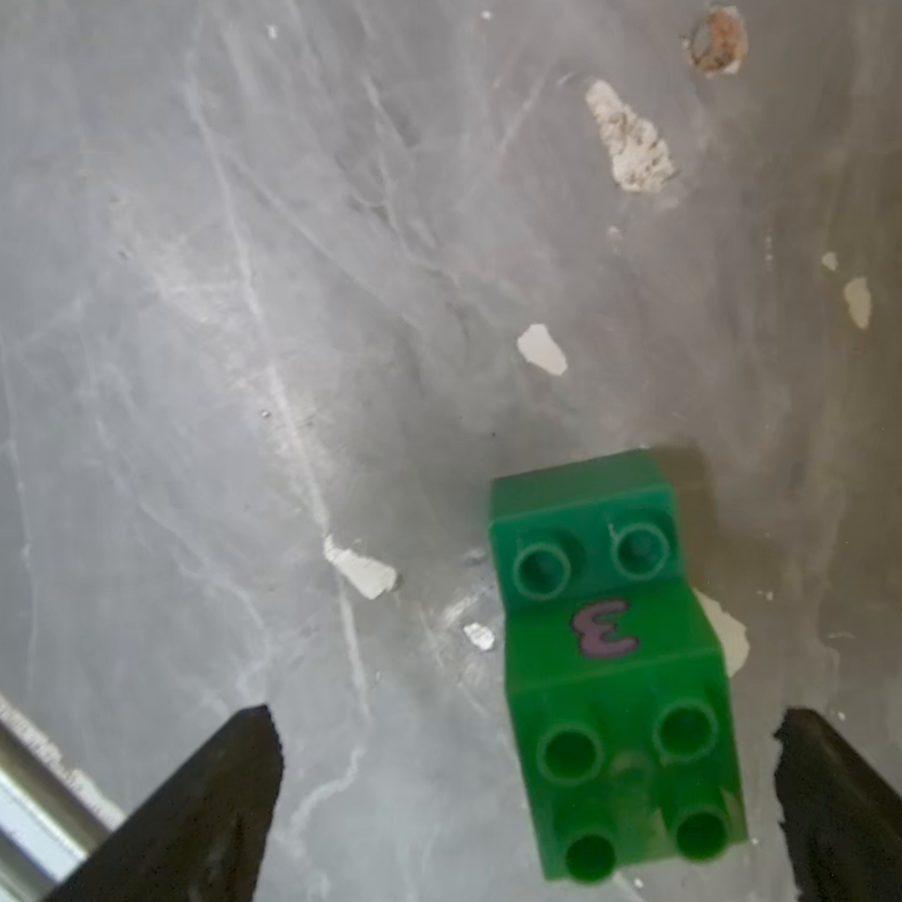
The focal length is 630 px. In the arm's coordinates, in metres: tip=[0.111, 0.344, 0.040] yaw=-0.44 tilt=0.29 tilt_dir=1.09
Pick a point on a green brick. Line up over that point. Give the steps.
Green brick: pixel (615, 677)
Where the gripper would land: (518, 745)
Gap right in the picture ≈ 0.013 m
Gap up in the picture ≈ 0.013 m
Picture right, in the arm's axes = (cos(yaw), sin(yaw)) = (cos(-0.44), sin(-0.44)) = (0.905, -0.426)
Picture up, in the arm's axes = (-sin(yaw), cos(yaw)) = (0.426, 0.905)
Move = gap right × picture right + gap up × picture up = 0.013 × (0.905, -0.426) + 0.013 × (0.426, 0.905) = (0.017, 0.006) m
Goal = tip + move = (0.111, 0.344) + (0.017, 0.006) = (0.128, 0.350) m
Distance to move = √(0.017² + 0.006²) = 0.018 m
Already lined up (within 0.02 m)? 0.018 < 0.02, so yes
